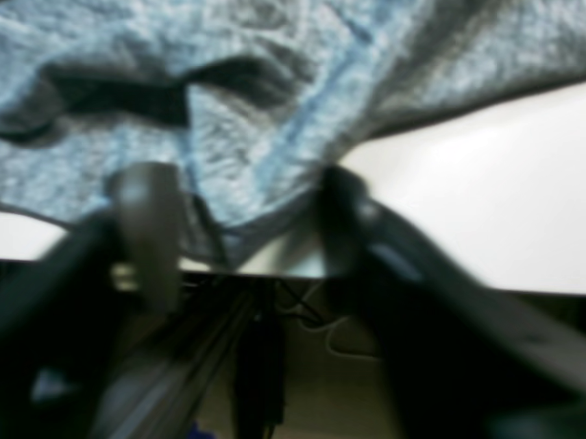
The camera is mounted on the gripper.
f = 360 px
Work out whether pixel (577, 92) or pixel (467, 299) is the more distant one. pixel (577, 92)
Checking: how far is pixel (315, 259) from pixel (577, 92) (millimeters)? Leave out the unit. 94
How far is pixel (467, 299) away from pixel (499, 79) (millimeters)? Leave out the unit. 70
